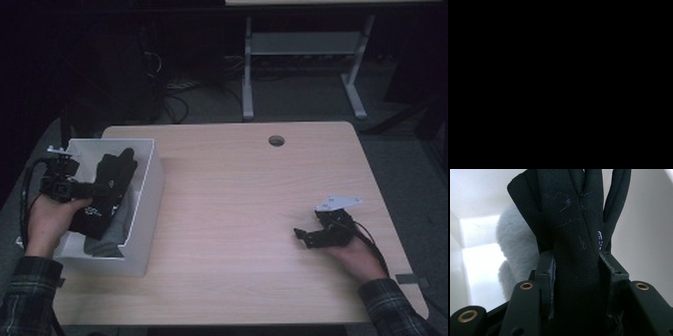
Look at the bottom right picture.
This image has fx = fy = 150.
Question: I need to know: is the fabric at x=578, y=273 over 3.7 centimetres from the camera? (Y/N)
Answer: Y

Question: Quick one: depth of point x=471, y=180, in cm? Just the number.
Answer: 18.9

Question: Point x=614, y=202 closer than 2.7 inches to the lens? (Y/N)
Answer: N

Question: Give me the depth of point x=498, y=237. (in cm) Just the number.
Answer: 23.1

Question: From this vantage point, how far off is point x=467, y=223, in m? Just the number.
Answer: 0.232

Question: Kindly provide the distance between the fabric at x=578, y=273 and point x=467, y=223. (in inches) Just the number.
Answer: 8.6

